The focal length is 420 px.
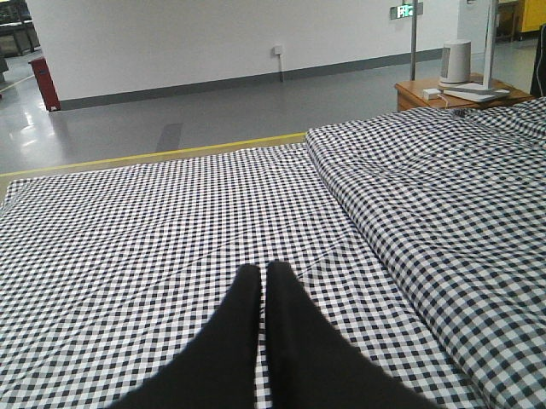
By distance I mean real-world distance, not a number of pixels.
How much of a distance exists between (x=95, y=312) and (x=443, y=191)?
2.462 ft

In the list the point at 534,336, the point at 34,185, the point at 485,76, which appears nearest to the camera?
the point at 534,336

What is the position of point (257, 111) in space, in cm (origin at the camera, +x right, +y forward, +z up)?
(-4.7, 385.3, 69.1)

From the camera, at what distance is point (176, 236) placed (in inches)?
40.64

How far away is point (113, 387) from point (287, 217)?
1.775 ft

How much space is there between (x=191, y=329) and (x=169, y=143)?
269.0cm

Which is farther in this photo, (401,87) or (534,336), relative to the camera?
(401,87)

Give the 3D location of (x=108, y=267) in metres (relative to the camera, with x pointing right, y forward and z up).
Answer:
(-0.341, 0.944, -0.181)

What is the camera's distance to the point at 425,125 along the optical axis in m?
1.254

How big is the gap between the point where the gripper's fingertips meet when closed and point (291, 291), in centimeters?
2.4

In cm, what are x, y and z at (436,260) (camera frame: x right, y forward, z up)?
(29.0, 70.6, -12.3)

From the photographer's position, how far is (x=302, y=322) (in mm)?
84

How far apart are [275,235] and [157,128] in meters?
2.992

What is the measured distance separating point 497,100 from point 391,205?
42.36 inches

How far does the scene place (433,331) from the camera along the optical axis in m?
0.645

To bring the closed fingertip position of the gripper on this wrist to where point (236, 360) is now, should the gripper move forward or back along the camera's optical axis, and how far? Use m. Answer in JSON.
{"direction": "back", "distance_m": 0.050}

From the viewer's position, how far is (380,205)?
0.906 m

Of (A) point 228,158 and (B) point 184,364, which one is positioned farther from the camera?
(A) point 228,158

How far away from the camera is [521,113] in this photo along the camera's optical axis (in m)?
1.385

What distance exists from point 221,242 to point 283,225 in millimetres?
155

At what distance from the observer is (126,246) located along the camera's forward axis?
1.017 m

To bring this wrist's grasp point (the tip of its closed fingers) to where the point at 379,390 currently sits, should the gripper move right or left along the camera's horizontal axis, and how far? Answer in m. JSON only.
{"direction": "right", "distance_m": 0.017}

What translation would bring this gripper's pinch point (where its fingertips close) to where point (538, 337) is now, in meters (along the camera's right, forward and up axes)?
(0.344, 0.408, -0.159)

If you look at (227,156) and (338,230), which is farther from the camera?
(227,156)

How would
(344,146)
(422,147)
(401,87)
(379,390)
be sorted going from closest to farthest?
(379,390) < (422,147) < (344,146) < (401,87)

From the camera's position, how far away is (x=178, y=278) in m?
0.875

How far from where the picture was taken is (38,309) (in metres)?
0.841
